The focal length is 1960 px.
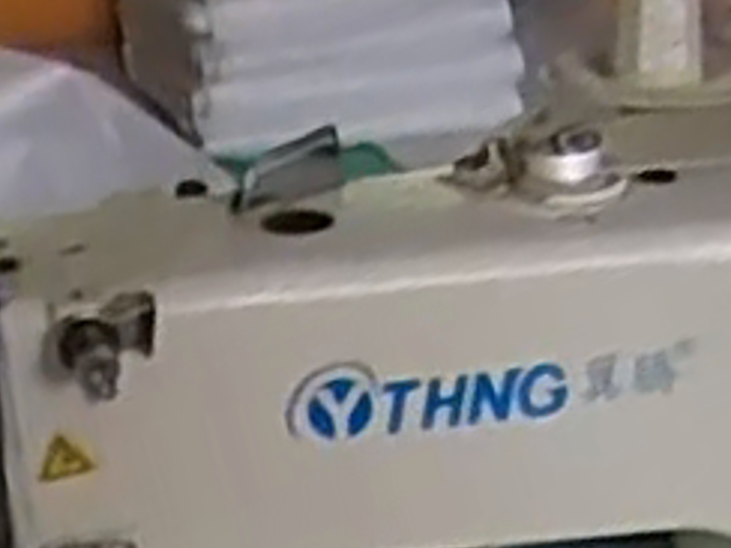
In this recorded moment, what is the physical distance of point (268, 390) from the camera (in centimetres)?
56.2

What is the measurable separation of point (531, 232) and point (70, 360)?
0.144 m

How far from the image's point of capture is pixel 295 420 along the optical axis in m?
0.567

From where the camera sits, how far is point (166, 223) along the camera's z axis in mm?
587

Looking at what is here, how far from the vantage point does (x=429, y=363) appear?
573mm

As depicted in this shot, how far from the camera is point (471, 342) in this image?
1.882 feet

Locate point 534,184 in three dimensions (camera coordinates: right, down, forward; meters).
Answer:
(0.052, -0.028, 0.606)

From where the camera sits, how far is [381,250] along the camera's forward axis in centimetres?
57.7

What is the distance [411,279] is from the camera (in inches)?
22.30

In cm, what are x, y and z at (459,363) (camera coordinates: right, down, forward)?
(2.8, 2.6, 57.4)

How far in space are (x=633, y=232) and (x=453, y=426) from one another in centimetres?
8.0

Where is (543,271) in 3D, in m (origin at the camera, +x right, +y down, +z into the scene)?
(0.052, -0.001, 0.571)

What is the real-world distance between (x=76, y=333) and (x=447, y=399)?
0.111 meters

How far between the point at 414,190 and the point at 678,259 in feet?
0.278

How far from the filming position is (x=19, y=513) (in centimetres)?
55.5

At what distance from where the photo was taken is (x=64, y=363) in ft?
1.776

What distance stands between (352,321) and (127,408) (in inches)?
2.65

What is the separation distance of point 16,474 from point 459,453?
128 millimetres
